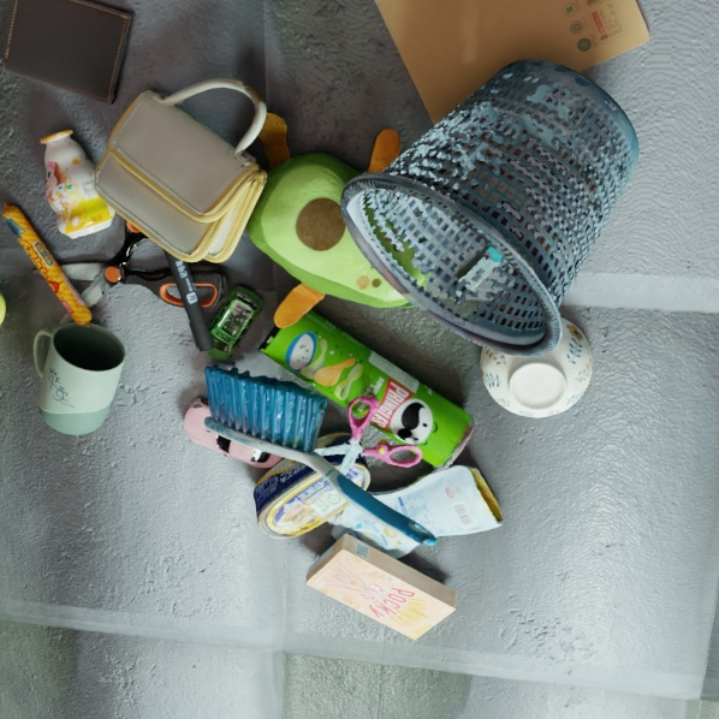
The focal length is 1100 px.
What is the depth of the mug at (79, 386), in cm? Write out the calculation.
Edge pixels: (78, 324), (78, 435)
Actual size ≈ 12.5 cm
Size in the image = 435 − 324 = 111 px
Distance = focal length × actual size ÷ size in the image = 1100 × 12.5 ÷ 111 = 123.9 cm
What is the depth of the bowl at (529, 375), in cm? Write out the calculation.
Edge pixels: (484, 385), (591, 345)
Actual size ≈ 11.7 cm
Size in the image = √((591 − 484)² + (385 − 345)²) = 114 px
Distance = focal length × actual size ÷ size in the image = 1100 × 11.7 ÷ 114 = 112.9 cm
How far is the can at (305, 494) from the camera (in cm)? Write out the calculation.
Edge pixels: (255, 486), (368, 485)
Actual size ≈ 12.8 cm
Size in the image = √((368 − 255)² + (486 − 485)²) = 113 px
Distance = focal length × actual size ÷ size in the image = 1100 × 12.8 ÷ 113 = 124.6 cm
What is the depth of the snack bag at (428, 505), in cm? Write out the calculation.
Edge pixels: (332, 522), (483, 476)
Actual size ≈ 17.9 cm
Size in the image = √((483 − 332)² + (522 − 476)²) = 158 px
Distance = focal length × actual size ÷ size in the image = 1100 × 17.9 ÷ 158 = 124.6 cm
